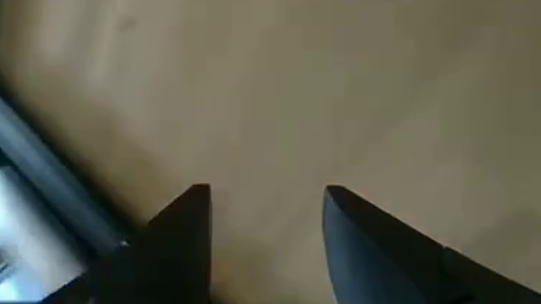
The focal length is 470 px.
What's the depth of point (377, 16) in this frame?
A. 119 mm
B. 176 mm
B
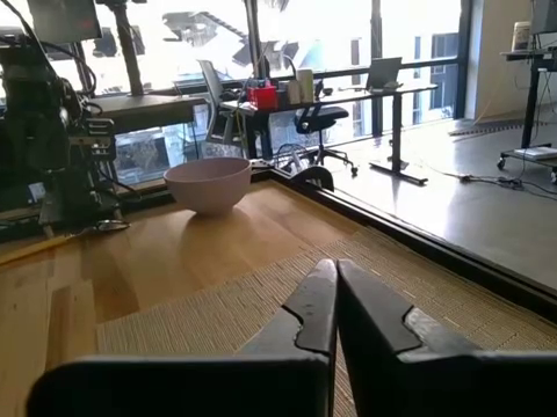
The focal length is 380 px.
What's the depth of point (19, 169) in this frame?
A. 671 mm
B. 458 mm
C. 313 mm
B
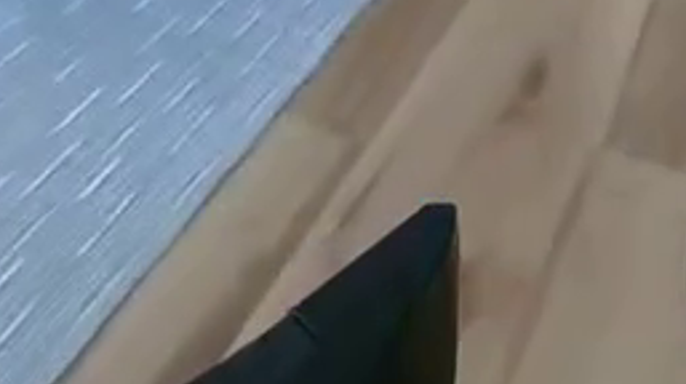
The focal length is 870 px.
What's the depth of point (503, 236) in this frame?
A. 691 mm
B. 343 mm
B
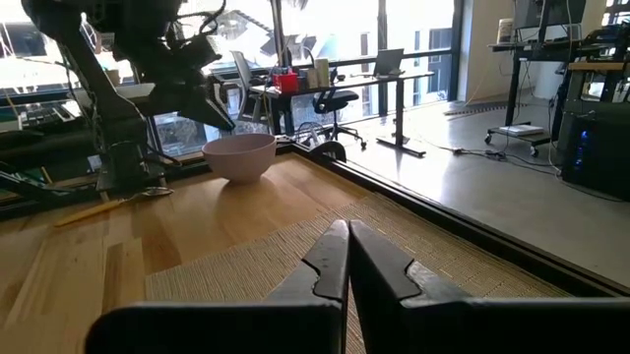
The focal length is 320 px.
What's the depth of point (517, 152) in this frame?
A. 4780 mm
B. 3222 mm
B
